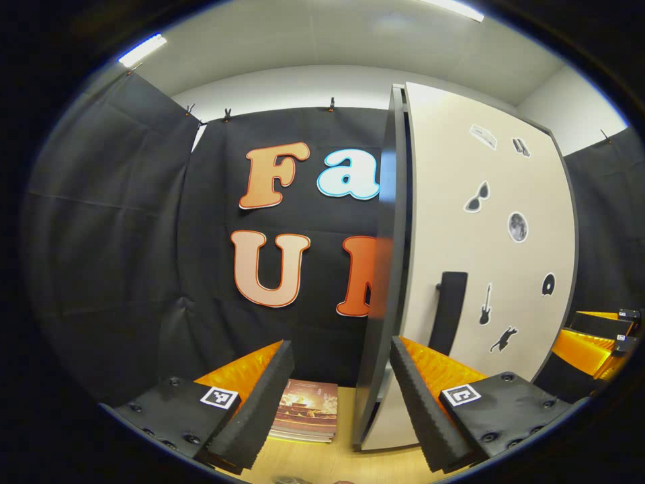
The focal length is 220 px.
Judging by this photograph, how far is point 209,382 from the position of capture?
0.247ft

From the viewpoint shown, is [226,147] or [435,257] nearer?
[435,257]

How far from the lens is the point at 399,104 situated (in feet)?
0.859

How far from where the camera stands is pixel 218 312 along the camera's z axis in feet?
2.551

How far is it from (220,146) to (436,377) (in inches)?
43.98

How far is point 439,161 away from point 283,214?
0.591 m

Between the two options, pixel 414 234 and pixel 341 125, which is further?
pixel 341 125

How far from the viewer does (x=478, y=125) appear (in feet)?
0.735

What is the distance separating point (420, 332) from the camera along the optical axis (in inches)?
9.17

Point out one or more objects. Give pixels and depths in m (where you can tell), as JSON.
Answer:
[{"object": "book", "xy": [305, 419]}, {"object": "wooden table", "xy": [320, 463]}, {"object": "dark vertical handle", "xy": [449, 310]}, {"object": "cabinet door", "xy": [488, 269], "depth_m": 0.221}]

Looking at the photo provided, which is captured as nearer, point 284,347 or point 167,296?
point 284,347

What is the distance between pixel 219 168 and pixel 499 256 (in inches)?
39.93

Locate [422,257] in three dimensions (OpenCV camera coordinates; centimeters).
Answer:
(11.9, 2.1, 23.7)

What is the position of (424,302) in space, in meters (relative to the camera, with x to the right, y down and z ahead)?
(0.125, 0.085, 0.234)

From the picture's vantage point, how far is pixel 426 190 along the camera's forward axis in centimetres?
23.9

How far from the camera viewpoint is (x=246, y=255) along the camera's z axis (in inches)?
29.35

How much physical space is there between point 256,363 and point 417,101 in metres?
0.411

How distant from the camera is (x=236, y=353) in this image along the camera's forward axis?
77.8cm
